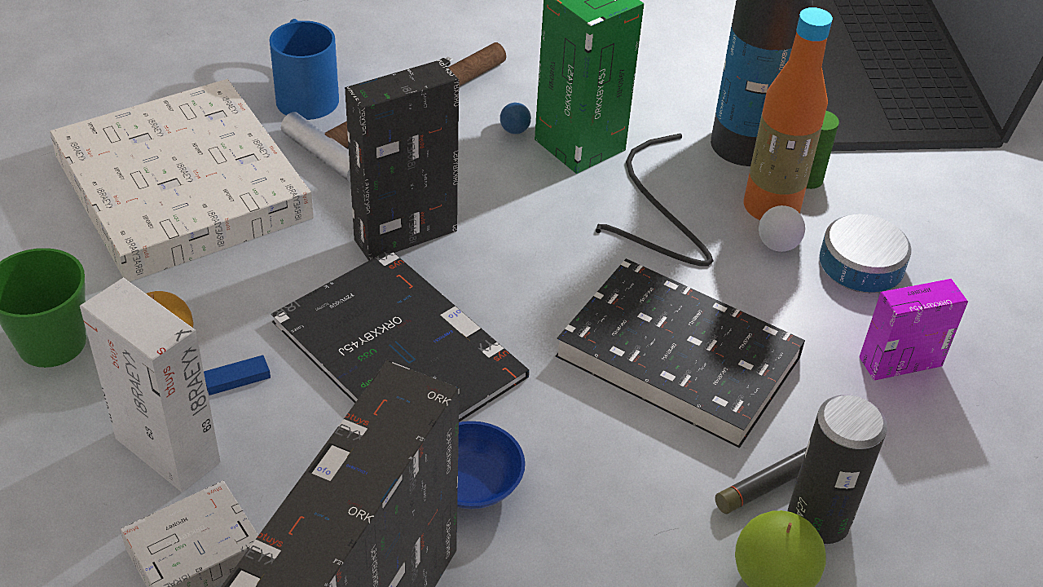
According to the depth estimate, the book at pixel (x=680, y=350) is 4.0 ft from the camera.
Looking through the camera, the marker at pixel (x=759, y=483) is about 3.7 ft away.
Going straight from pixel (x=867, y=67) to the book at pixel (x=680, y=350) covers 1.8 ft.
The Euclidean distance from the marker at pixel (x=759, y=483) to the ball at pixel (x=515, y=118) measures 1.7 ft.
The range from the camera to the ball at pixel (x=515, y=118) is 4.7 ft.
